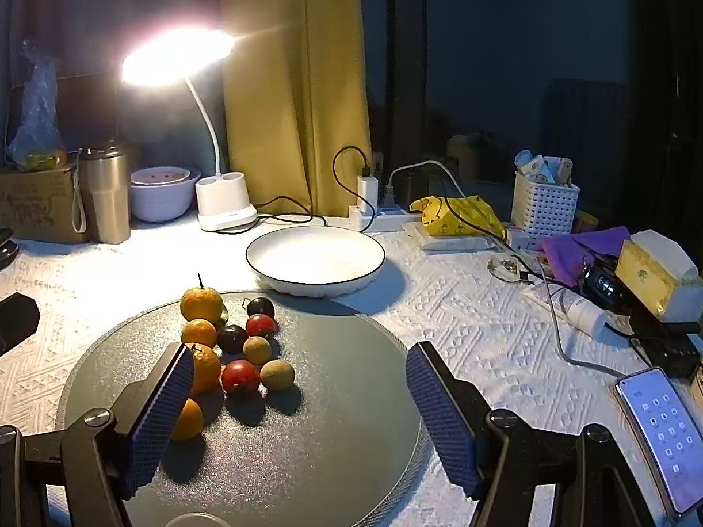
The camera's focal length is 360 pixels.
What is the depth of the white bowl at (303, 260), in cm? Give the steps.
Real size ≈ 17.3 cm
Edges: (247, 261), (383, 261)
Apparent size = 383 - 247 = 136 px
Depth = focal length * real size / apparent size = 360 * 17.3 / 136 = 45.8 cm
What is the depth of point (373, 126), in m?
0.646
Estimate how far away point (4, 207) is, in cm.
50.5
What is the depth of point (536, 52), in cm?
53.6
